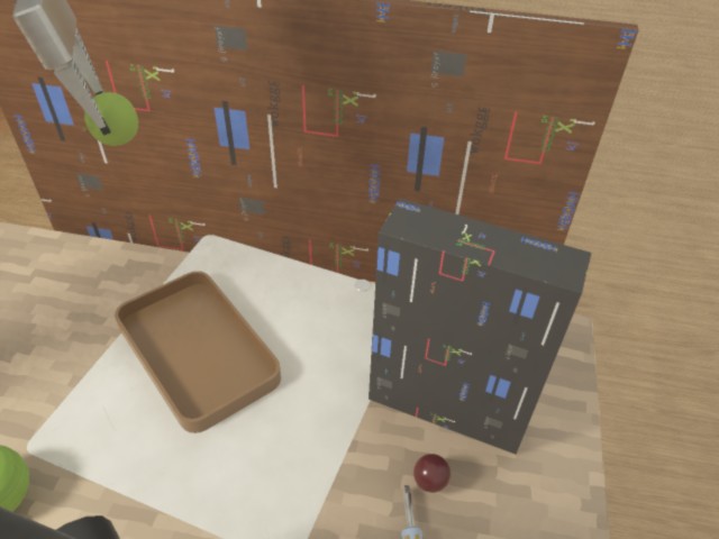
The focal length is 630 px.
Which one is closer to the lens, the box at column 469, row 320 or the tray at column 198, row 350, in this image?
the box
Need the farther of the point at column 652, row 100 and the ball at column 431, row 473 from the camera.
the point at column 652, row 100
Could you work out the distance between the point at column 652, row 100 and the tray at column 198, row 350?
92.6 inches
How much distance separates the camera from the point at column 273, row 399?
31.8 inches
